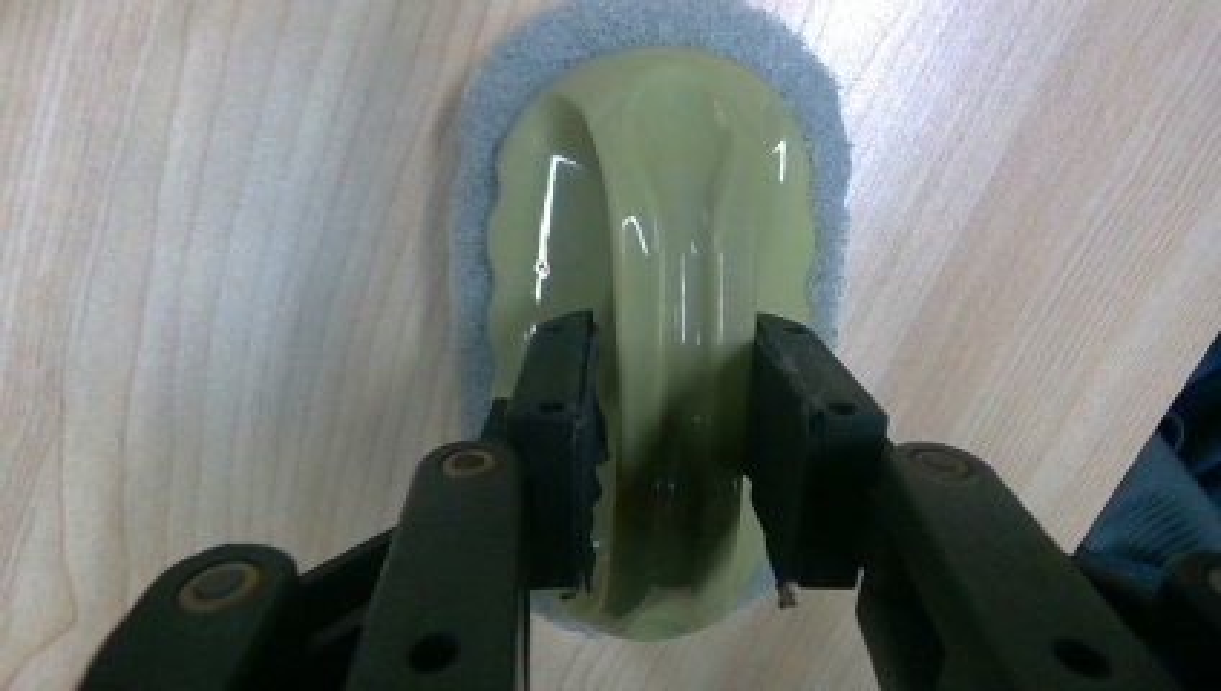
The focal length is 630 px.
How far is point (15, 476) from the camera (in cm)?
14.8
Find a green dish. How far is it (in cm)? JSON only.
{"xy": [649, 223], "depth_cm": 9.4}
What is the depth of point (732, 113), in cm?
9.9
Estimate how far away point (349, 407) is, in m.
0.149
